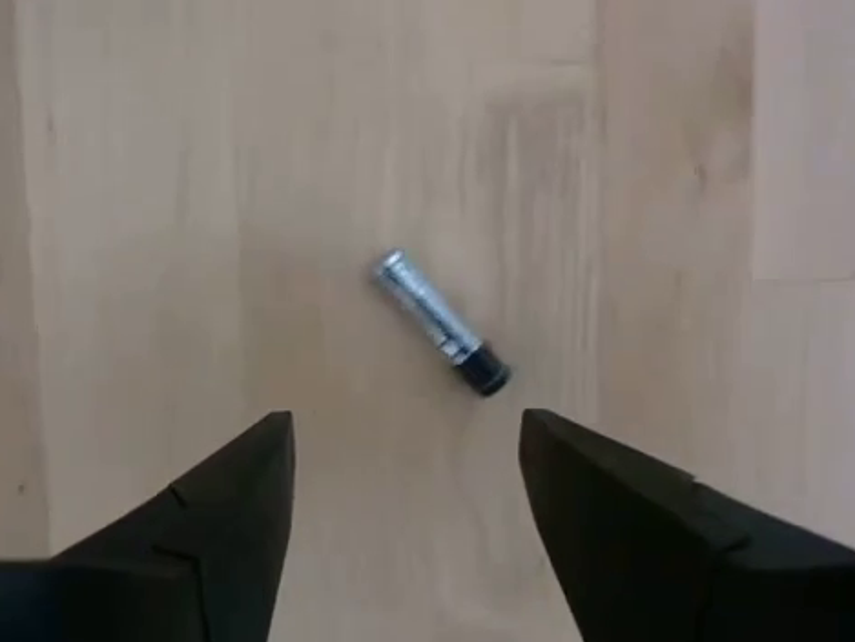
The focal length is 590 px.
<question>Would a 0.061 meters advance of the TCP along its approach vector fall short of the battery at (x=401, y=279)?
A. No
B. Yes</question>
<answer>A</answer>
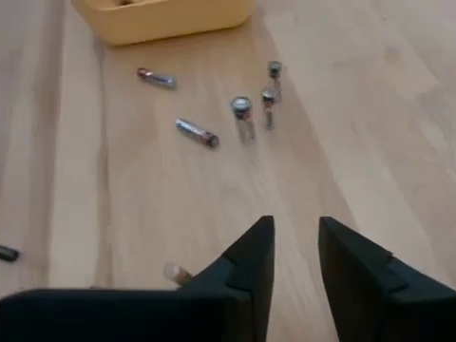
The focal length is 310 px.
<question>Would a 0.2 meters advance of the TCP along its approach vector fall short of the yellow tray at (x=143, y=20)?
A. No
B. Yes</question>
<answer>B</answer>
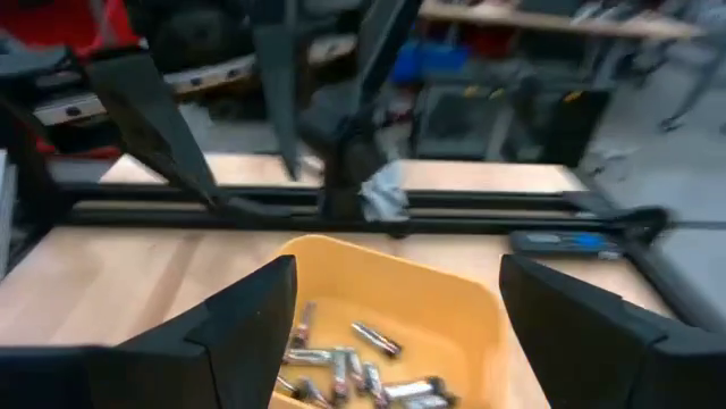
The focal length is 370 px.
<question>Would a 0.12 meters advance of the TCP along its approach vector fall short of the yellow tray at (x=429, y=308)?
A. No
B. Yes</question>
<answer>B</answer>
